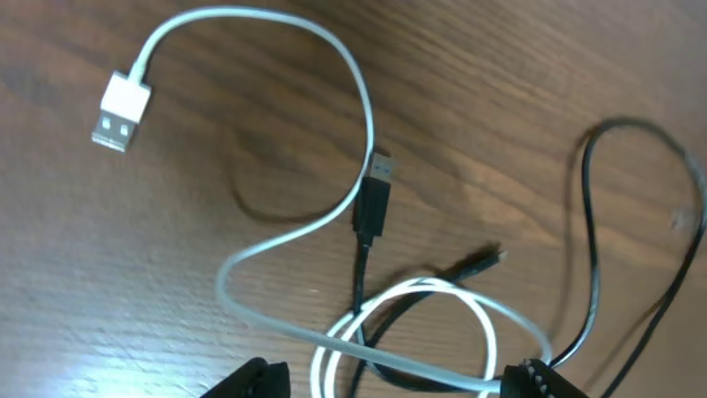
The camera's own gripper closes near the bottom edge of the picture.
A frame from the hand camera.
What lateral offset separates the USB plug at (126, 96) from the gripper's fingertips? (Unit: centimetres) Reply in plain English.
About 10.5 centimetres to the left, I think.

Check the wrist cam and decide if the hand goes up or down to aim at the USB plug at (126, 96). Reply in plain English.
The answer is up.

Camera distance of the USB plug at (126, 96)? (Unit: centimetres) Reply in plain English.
Its depth is about 16.4 centimetres.

